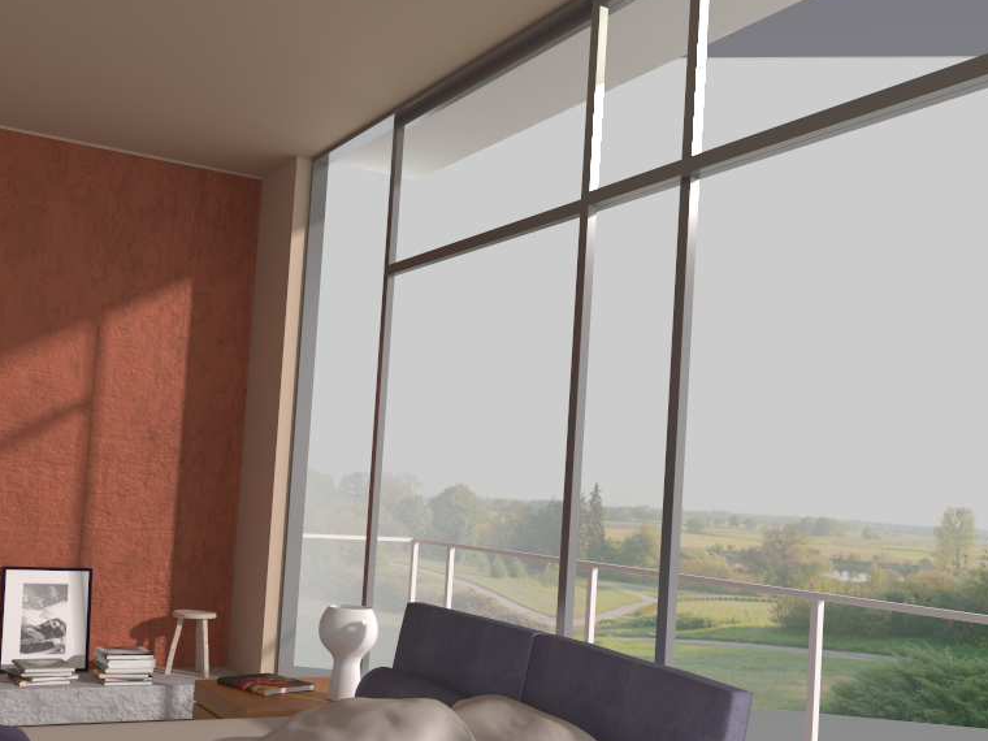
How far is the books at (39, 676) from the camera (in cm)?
588.7
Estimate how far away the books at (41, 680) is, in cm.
587.2
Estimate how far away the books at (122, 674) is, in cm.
603.4
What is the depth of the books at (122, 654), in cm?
606.2
